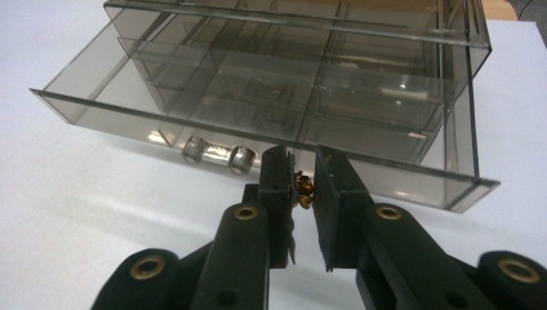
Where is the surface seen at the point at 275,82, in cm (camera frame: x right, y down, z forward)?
(0.2, -4.9, 18.8)

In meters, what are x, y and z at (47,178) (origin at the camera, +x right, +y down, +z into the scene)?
(-0.193, 0.021, 0.238)

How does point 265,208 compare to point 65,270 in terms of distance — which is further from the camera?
point 65,270

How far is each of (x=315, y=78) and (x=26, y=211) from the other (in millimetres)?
245

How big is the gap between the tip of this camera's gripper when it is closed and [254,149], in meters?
0.03

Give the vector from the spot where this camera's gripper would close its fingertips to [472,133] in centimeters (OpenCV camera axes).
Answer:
(7.6, -1.5, 0.6)

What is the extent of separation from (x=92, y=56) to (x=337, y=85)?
15.8cm

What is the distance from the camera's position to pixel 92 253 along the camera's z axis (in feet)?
0.65

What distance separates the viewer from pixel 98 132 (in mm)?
265

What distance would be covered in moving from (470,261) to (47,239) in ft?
0.96

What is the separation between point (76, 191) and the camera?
0.23m

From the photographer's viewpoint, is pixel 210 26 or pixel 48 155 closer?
pixel 210 26

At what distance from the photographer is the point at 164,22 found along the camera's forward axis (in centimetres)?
18.7

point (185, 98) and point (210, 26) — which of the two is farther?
point (185, 98)

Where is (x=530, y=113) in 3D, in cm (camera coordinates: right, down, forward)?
(22.3, -3.6, 24.1)

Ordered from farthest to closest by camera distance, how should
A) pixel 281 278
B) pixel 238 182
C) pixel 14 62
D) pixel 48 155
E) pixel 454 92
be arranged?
1. pixel 14 62
2. pixel 48 155
3. pixel 238 182
4. pixel 281 278
5. pixel 454 92

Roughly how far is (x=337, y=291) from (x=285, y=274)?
0.109 ft

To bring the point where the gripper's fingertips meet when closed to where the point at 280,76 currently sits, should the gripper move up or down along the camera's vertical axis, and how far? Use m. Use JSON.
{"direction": "up", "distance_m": 0.057}

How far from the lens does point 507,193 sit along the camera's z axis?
0.660 ft

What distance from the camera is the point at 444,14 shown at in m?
0.19

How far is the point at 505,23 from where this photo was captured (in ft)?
1.05

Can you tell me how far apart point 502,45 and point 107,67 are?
1.239 feet

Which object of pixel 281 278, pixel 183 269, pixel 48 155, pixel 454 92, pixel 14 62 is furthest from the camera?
pixel 14 62

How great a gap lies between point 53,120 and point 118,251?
0.562ft

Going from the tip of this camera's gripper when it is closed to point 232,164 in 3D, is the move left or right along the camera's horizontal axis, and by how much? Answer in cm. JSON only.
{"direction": "left", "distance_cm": 2.7}

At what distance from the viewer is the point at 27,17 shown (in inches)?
16.26

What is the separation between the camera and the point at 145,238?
0.660 feet
